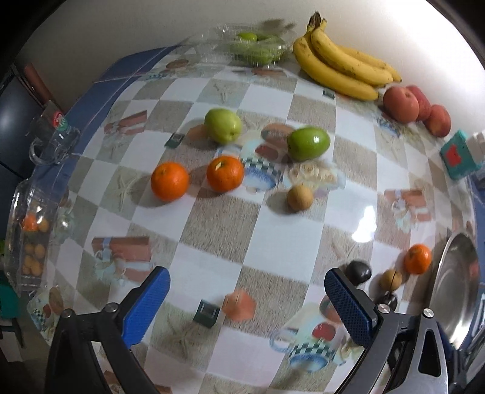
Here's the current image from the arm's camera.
<question>Tell me if the brown fruit at pixel (299, 197) would slide into a 10 millimetres opening without touching the sides. Write 1 for yes and 0 for no.</question>
<answer>0</answer>
<question>Camera distance of the green mango at pixel (309, 142)? A rough figure will do.</question>
<answer>169 millimetres.</answer>
<question>What's the spatial distance between the green mango at pixel (309, 142) and the green apple at pixel (223, 123)? A rough figure will do.</question>
<answer>89 millimetres.</answer>
